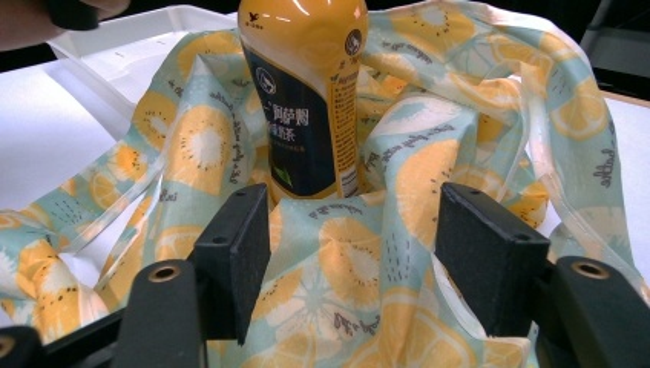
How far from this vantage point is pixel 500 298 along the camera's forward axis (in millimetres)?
67

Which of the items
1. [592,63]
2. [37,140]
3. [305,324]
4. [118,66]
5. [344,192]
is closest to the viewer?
[305,324]

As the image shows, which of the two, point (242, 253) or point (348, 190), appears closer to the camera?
point (242, 253)

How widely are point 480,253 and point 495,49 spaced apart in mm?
133

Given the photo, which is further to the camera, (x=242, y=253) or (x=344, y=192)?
(x=344, y=192)

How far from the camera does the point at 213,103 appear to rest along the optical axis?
0.163 meters

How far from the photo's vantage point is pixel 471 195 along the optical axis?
0.085 metres

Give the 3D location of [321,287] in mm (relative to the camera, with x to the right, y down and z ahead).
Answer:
(-1, 41, 134)

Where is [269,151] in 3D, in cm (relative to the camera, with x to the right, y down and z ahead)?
(-3.2, -2.0, 19.5)

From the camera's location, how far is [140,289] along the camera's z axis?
6.0 cm

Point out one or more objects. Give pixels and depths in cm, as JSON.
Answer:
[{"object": "fruit-print bag", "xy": [361, 253], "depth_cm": 15.3}]

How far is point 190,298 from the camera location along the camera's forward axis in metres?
0.058

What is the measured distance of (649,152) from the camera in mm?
261

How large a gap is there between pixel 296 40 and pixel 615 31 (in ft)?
5.350

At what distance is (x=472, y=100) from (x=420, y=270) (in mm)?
96

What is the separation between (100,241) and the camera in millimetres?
218

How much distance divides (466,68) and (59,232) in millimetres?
270

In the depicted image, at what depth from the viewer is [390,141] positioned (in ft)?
0.427
